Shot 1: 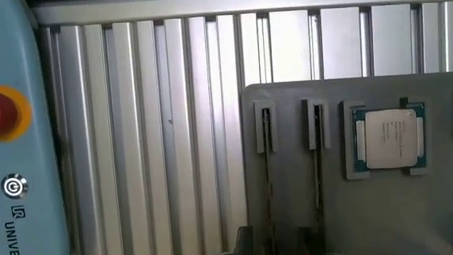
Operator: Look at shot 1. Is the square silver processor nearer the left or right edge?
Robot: right
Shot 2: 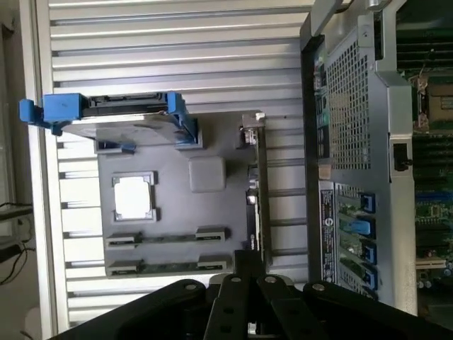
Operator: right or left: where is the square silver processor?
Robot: left
